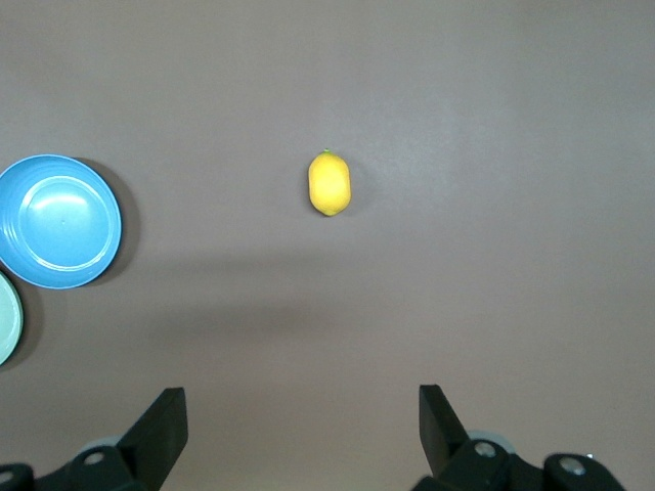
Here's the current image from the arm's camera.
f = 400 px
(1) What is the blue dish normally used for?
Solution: Serving or holding food
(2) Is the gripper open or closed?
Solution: The gripper is open, with its two black fingers spread wide apart.
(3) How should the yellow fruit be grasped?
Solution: Grip it gently around its middle so that it doesn't roll away or get squashed.
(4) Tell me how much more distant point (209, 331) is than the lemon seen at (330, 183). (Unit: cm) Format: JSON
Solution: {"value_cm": 8.2}
